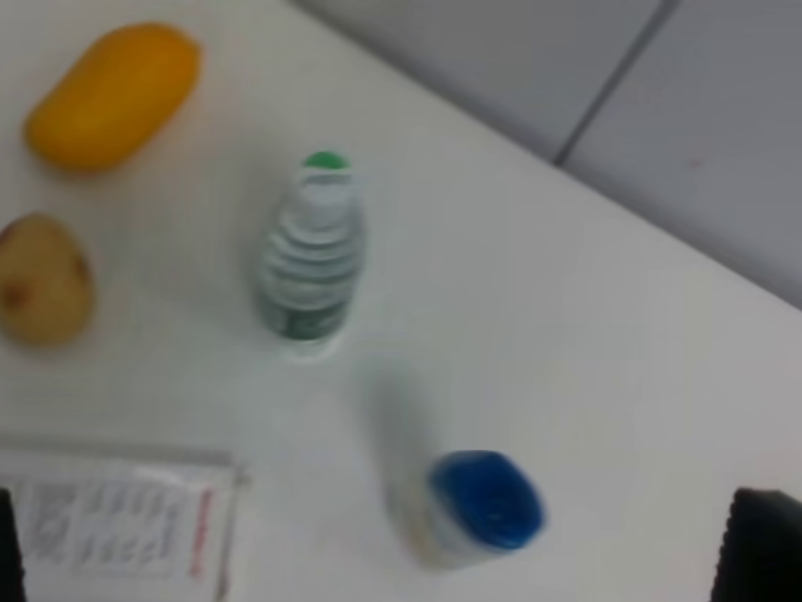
Operator: Give me the depth of the potato located at (37, 274). (in centimeters) Format: JSON
Robot: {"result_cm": 49.2}
Operator: Is the potato located at (37, 274) to the gripper's left or to its right? Format: JSON
Robot: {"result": "left"}
